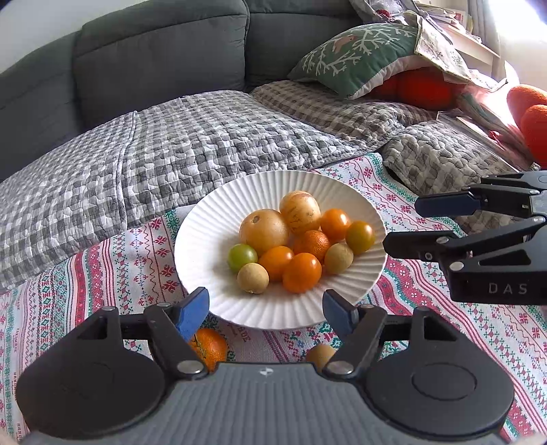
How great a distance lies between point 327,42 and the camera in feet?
1.671

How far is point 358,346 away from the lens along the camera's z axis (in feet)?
0.222

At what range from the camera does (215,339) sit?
0.624ft

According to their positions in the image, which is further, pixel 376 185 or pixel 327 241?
pixel 376 185

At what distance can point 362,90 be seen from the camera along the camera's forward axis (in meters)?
0.432

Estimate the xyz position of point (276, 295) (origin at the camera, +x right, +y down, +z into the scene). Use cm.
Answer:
(1.0, 5.5, 22.1)

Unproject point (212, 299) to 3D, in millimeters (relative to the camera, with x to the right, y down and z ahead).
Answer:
(-45, 55, 206)

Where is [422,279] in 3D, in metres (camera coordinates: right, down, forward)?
(0.168, 0.048, 0.234)

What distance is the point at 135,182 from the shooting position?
0.327 m

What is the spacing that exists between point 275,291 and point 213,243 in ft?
0.286

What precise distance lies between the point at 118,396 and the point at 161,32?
2.864 feet

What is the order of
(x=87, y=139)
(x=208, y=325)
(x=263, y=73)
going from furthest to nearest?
1. (x=263, y=73)
2. (x=87, y=139)
3. (x=208, y=325)

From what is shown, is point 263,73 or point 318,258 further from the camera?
point 263,73

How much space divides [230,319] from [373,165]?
0.307 m

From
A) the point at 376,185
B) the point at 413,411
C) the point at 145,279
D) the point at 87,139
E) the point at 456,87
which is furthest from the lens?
the point at 87,139

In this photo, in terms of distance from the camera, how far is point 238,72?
0.698 meters

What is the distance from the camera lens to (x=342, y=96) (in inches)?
18.00

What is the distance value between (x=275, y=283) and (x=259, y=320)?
0.184 ft

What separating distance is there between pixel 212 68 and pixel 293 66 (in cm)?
26.9

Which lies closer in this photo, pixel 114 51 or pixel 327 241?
pixel 327 241

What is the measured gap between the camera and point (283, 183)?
31.8cm

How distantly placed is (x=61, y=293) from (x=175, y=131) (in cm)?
33.6

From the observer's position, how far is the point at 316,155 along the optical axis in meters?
0.366
